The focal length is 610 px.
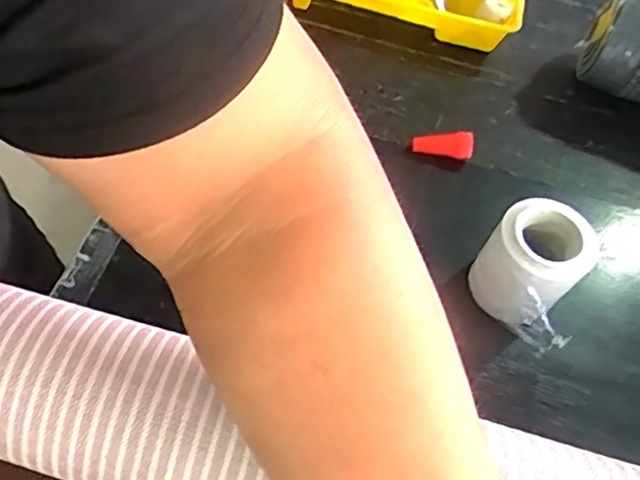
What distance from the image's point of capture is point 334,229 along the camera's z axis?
0.648 feet

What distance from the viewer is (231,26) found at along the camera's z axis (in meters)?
0.176

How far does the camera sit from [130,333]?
0.293m

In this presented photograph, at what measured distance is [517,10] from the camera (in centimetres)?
48.3

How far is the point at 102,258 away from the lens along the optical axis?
0.379m

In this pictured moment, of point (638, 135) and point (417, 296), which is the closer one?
point (417, 296)

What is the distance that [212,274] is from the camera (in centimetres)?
20.6

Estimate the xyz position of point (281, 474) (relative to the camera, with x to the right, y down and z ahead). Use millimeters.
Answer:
(-14, 82, 219)

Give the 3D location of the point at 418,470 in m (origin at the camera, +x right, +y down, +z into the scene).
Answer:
(0.030, 0.072, 0.198)

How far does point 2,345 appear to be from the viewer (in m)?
0.279

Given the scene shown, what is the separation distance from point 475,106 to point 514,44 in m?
0.074

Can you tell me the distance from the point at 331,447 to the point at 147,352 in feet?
0.390

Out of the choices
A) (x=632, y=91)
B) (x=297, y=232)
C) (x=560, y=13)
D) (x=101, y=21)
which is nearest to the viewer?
(x=101, y=21)

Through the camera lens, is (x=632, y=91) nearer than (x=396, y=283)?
No

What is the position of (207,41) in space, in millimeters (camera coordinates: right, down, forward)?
(-32, -57, 169)

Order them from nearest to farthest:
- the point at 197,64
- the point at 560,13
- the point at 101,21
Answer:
the point at 101,21
the point at 197,64
the point at 560,13

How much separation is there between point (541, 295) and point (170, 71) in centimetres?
24.5

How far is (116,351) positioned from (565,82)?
1.259 feet

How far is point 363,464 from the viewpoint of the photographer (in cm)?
19.9

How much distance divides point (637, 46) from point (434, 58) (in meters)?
0.140

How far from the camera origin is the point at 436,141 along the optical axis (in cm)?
43.9

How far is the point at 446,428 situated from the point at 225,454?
109 millimetres

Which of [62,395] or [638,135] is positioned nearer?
[62,395]
